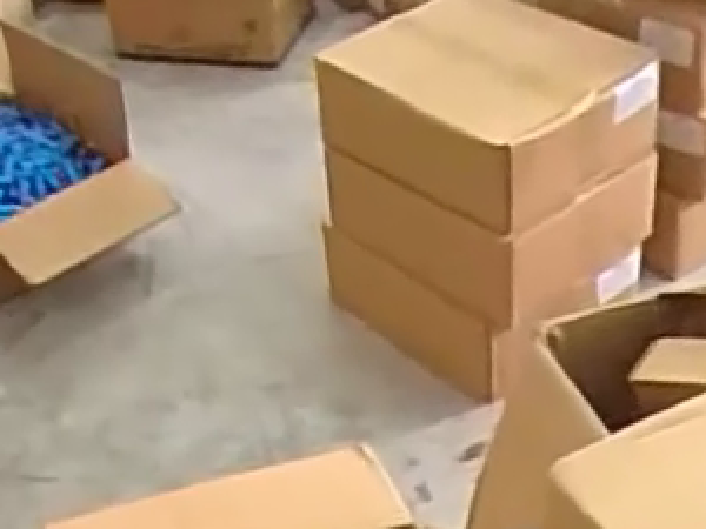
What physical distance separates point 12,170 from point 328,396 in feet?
2.009

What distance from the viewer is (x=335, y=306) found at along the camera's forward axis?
1.790m

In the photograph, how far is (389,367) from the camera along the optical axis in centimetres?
167.8

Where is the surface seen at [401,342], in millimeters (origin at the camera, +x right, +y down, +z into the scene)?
(63, 102, 1720)

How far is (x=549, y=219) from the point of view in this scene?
1529 millimetres

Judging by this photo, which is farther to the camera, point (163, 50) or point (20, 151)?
point (163, 50)

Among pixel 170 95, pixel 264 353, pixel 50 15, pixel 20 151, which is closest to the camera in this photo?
pixel 264 353

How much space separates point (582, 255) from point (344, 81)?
365 mm

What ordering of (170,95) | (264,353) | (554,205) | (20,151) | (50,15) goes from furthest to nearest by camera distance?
(50,15)
(170,95)
(20,151)
(264,353)
(554,205)

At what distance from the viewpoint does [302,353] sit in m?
1.706

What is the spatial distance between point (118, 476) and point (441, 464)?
0.388m

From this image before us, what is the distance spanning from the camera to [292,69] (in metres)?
2.374

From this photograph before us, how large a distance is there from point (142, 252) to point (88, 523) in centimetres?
80.7

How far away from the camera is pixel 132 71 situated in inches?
93.25

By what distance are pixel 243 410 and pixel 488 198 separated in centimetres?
42.0

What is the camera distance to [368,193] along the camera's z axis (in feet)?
5.455

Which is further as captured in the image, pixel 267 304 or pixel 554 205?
pixel 267 304

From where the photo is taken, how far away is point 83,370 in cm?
174.0

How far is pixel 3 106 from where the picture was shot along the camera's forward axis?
79.96 inches

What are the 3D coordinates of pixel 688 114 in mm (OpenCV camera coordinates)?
(434, -195, 1709)

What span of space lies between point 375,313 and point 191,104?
0.692 m

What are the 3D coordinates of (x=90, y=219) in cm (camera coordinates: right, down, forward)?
(-34.6, -5.9, 170.6)

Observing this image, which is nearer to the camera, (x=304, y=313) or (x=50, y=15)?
(x=304, y=313)
